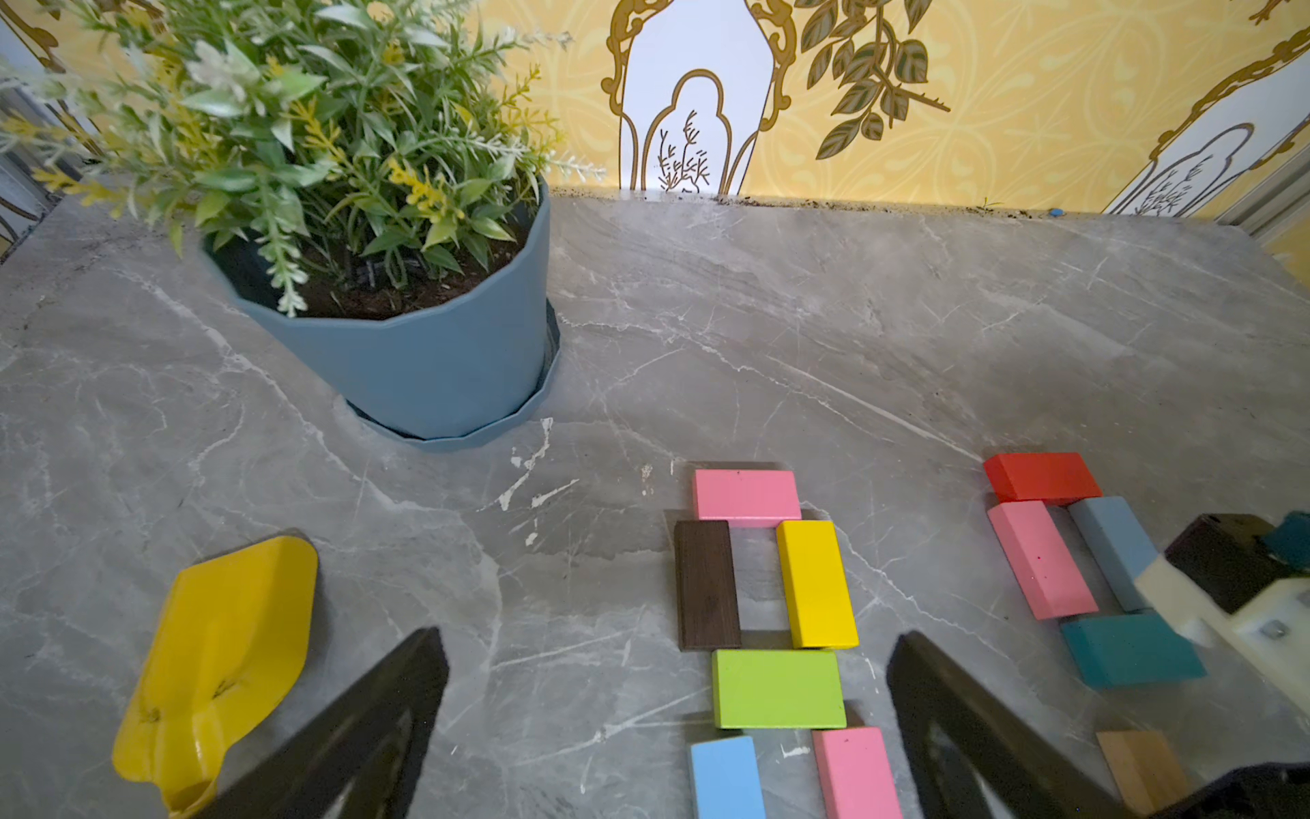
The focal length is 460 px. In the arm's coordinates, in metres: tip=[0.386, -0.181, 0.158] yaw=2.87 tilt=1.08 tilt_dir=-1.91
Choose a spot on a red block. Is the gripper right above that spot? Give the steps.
Red block: at (1053, 479)
Spot straight below the gripper: (621, 699)
Error right in the picture ~ 0.270 m
Error up in the picture ~ 0.111 m
Picture right, in the arm's axes = (cos(yaw), sin(yaw)) = (cos(2.87), sin(2.87)) = (-0.963, 0.268)
Picture up, in the arm's axes = (-sin(yaw), cos(yaw)) = (-0.268, -0.963)
Move = error right * picture right + error up * picture up = 0.270 * (-0.963, 0.268) + 0.111 * (-0.268, -0.963) = (-0.290, -0.035) m
Goal = tip + move = (0.386, -0.181) + (-0.290, -0.035) = (0.096, -0.216) m
Length of the move = sqrt((-0.290)**2 + (-0.035)**2) = 0.292 m
Lined up (within 0.02 m)? 0.292 >= 0.02, so no
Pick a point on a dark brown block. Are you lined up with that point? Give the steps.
Dark brown block: at (703, 547)
Spot straight below the gripper: (621, 699)
Error right in the picture ~ 0.040 m
Error up in the picture ~ 0.064 m
Picture right, in the arm's axes = (cos(yaw), sin(yaw)) = (cos(2.87), sin(2.87)) = (-0.963, 0.268)
Picture up, in the arm's axes = (-sin(yaw), cos(yaw)) = (-0.268, -0.963)
Move = error right * picture right + error up * picture up = 0.040 * (-0.963, 0.268) + 0.064 * (-0.268, -0.963) = (-0.056, -0.051) m
Goal = tip + move = (0.386, -0.181) + (-0.056, -0.051) = (0.330, -0.232) m
Length of the move = sqrt((-0.056)**2 + (-0.051)**2) = 0.076 m
Lined up (within 0.02 m)? 0.076 >= 0.02, so no
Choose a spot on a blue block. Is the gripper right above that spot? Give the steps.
Blue block: at (1130, 650)
Spot straight below the gripper: (621, 699)
Error right in the picture ~ 0.265 m
Error up in the picture ~ 0.019 m
Picture right, in the arm's axes = (cos(yaw), sin(yaw)) = (cos(2.87), sin(2.87)) = (-0.963, 0.268)
Picture up, in the arm's axes = (-sin(yaw), cos(yaw)) = (-0.268, -0.963)
Move = error right * picture right + error up * picture up = 0.265 * (-0.963, 0.268) + 0.019 * (-0.268, -0.963) = (-0.260, 0.053) m
Goal = tip + move = (0.386, -0.181) + (-0.260, 0.053) = (0.126, -0.128) m
Length of the move = sqrt((-0.260)**2 + 0.053**2) = 0.265 m
Lined up (within 0.02 m)? 0.265 >= 0.02, so no
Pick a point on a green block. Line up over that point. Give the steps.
Green block: at (775, 689)
Spot straight below the gripper: (621, 699)
Error right in the picture ~ 0.072 m
Error up in the picture ~ 0.002 m
Picture right, in the arm's axes = (cos(yaw), sin(yaw)) = (cos(2.87), sin(2.87)) = (-0.963, 0.268)
Picture up, in the arm's axes = (-sin(yaw), cos(yaw)) = (-0.268, -0.963)
Move = error right * picture right + error up * picture up = 0.072 * (-0.963, 0.268) + 0.002 * (-0.268, -0.963) = (-0.070, 0.017) m
Goal = tip + move = (0.386, -0.181) + (-0.070, 0.017) = (0.316, -0.164) m
Length of the move = sqrt((-0.070)**2 + 0.017**2) = 0.072 m
Already lined up (within 0.02 m)? 0.072 >= 0.02, so no
